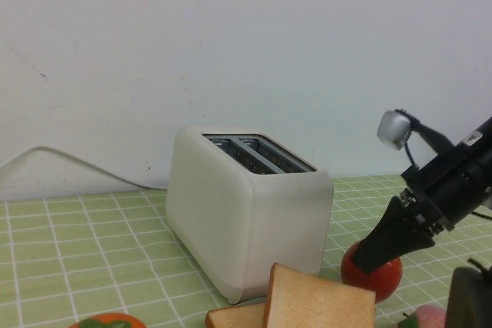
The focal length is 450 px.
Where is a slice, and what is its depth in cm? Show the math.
Location: (320, 310)
Endpoints: (265, 310), (374, 327)
Size in the image = √((374 − 265)² + (327 − 310)²) = 110 px
True size ≈ 11.1 cm
Depth = focal length × true size / size in the image = 450 × 11.1 / 110 = 45.4 cm
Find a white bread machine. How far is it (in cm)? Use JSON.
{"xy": [249, 196], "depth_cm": 46.8}
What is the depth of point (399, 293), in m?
0.644
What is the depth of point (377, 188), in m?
1.035
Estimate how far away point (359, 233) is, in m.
0.793
